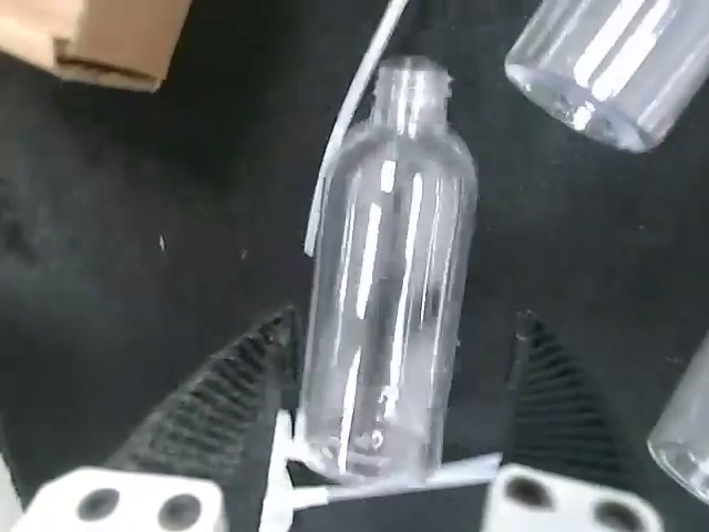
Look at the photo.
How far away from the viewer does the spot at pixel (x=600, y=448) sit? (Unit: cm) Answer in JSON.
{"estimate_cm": 8.4}
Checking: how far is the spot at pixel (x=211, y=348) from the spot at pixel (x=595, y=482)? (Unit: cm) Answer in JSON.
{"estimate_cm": 13.3}
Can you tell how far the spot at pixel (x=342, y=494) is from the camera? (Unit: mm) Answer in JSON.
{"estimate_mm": 190}
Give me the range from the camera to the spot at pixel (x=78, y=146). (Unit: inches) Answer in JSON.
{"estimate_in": 6.5}
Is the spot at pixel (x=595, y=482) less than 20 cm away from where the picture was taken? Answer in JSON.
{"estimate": true}
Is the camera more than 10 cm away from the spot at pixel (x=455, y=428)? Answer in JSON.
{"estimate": true}
